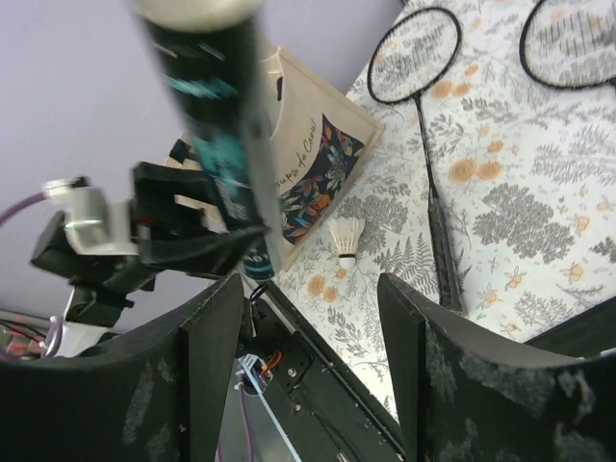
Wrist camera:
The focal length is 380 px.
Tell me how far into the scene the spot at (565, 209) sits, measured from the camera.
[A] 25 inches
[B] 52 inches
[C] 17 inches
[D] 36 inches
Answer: [C] 17 inches
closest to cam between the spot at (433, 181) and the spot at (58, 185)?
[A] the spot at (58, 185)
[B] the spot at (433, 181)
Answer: [A] the spot at (58, 185)
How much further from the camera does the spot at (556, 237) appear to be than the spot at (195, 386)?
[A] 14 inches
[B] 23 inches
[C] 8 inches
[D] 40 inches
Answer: [A] 14 inches
